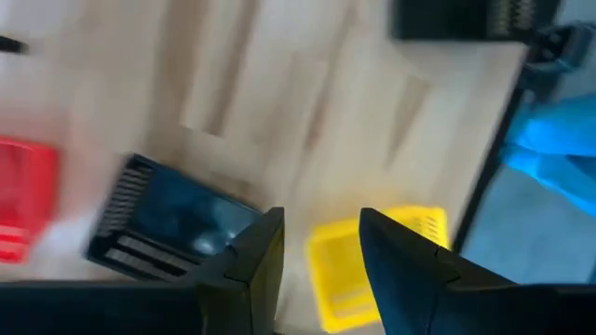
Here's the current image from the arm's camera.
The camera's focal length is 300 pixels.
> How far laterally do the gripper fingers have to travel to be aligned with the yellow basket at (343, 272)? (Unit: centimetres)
right: 4.2
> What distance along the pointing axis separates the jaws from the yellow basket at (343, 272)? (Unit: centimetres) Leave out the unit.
21.0
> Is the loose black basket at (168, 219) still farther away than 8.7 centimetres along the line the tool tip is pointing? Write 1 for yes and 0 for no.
1
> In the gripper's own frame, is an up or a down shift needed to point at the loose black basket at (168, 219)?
down
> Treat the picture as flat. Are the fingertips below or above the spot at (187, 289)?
above
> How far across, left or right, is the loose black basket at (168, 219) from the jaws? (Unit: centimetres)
left: 15.7
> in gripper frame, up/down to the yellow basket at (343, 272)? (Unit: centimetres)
down: 18.9
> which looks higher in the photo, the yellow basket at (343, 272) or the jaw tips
the jaw tips
